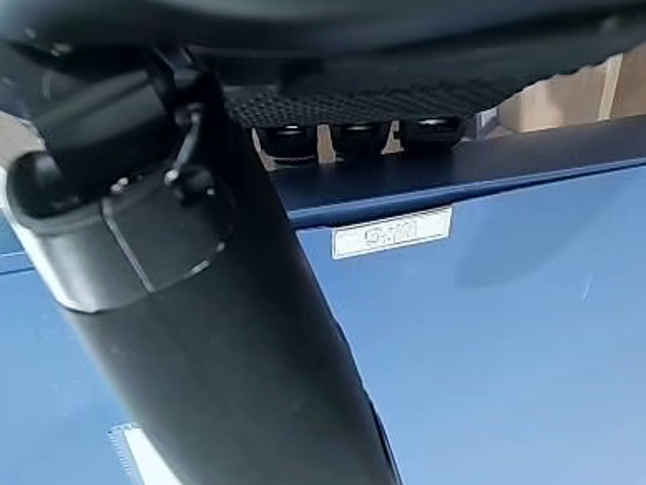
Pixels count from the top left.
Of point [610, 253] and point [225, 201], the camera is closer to point [225, 201].
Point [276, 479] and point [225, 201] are 1.8 inches apart.
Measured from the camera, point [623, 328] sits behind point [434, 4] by 5.4 inches.
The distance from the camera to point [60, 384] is 5.9 inches.
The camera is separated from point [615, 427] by 8.7 inches.
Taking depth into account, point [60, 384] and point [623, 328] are 7.5 inches apart.
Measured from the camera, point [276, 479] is 3.1 inches away.
